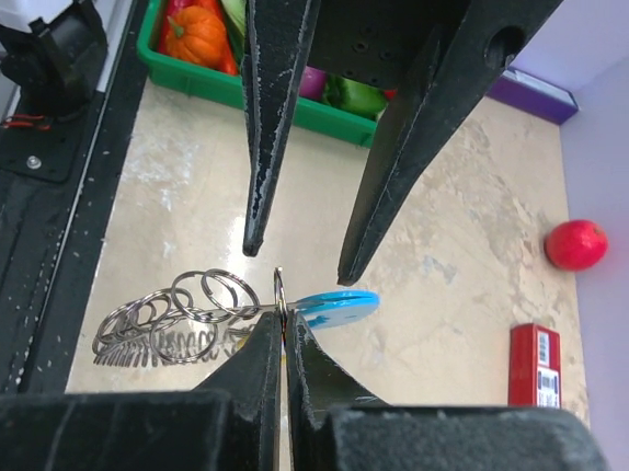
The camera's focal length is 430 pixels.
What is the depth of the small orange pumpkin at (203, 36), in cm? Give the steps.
True size ≈ 6.3 cm
Edge pixels: (171, 28), (225, 42)
Size in pixels = √((225 − 171)² + (42 − 28)²) = 56 px
Distance from the camera = focal length × true size / size in pixels = 430 × 6.3 / 56 = 48.4 cm
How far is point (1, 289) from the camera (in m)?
0.43
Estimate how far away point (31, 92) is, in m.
0.44
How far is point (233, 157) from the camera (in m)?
0.56
